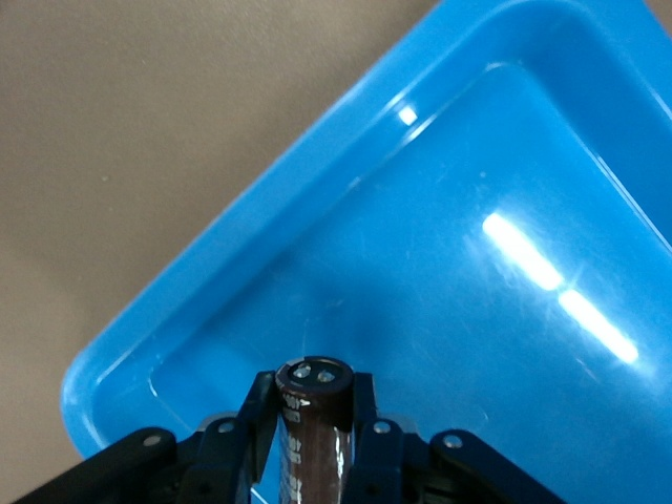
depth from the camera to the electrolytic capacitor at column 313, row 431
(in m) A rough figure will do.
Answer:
0.14 meters
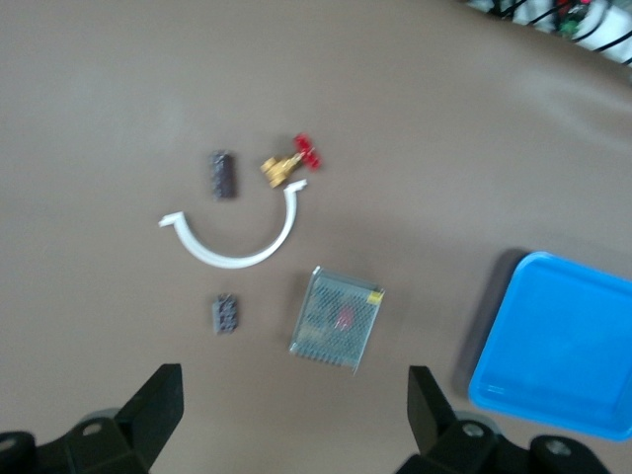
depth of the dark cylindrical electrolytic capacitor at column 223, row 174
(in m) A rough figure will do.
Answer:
0.52 meters
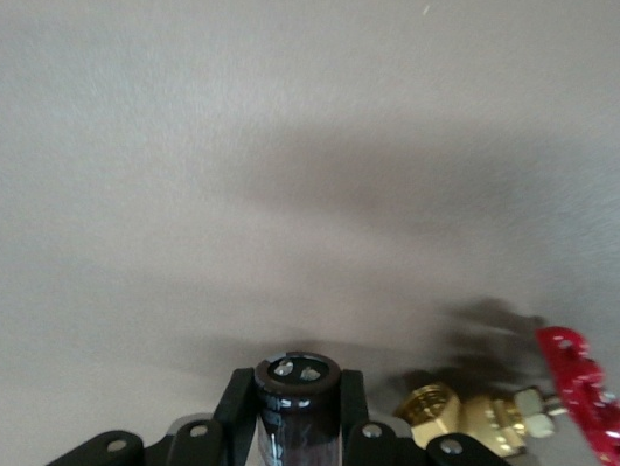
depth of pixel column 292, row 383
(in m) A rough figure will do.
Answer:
0.14 meters
